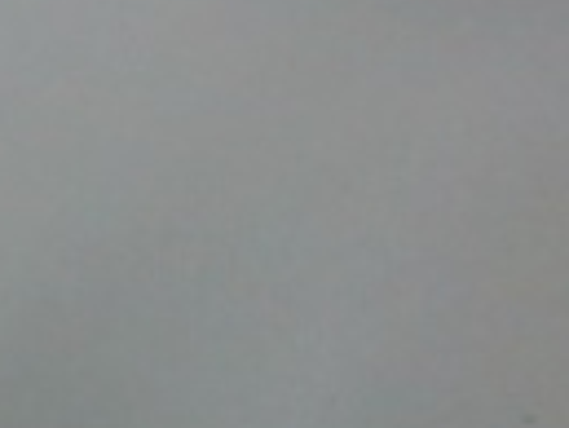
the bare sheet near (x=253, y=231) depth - 25 cm.
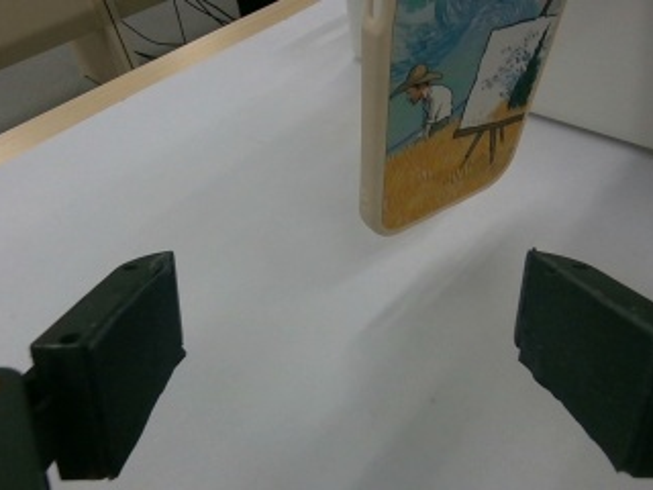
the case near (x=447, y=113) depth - 17 cm.
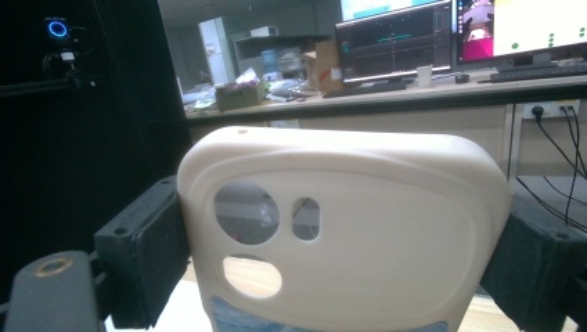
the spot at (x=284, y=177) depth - 7 cm.
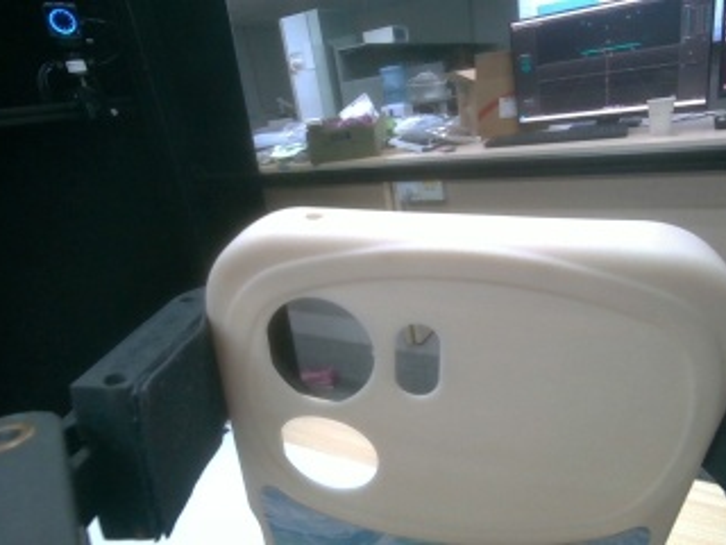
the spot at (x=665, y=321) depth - 7 cm.
